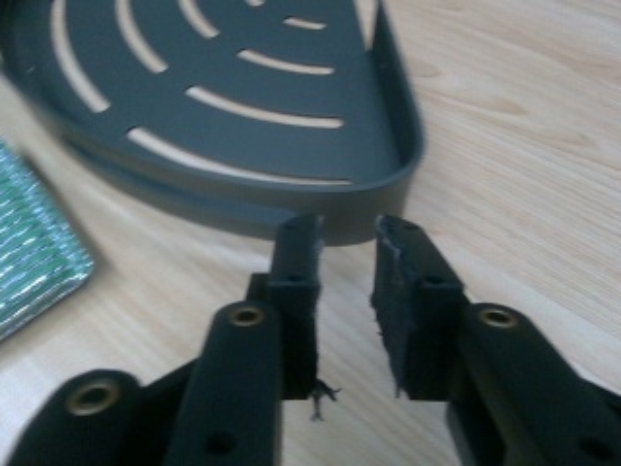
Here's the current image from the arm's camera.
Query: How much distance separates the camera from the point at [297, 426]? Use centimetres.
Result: Approximately 14.7cm.
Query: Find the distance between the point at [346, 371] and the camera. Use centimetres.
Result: Approximately 15.7cm.
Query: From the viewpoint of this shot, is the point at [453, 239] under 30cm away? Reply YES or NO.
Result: YES.
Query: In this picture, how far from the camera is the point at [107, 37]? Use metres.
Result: Approximately 0.250m.
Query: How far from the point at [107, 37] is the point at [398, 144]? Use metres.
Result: Approximately 0.187m.
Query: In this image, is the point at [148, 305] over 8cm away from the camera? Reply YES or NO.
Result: YES.
